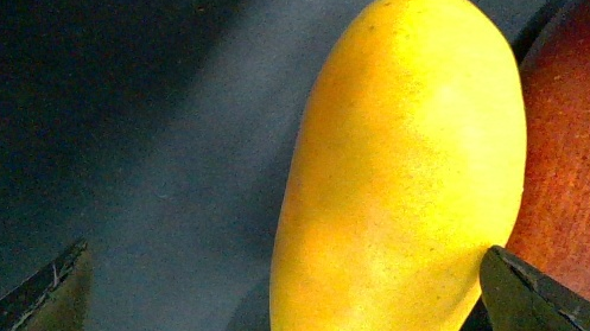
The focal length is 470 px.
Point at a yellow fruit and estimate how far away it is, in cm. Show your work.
Position in the image: (404, 186)
Edges: (287, 190), (507, 238)
Span in pixels = √((507 - 287)² + (238 - 190)²) = 225 px
Actual span ≈ 5.0 cm
Depth = focal length × actual span / span in pixels = 470 × 5.0 / 225 = 10.4 cm
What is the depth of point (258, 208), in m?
0.16
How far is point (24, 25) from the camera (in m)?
0.16
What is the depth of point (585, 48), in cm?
10.6
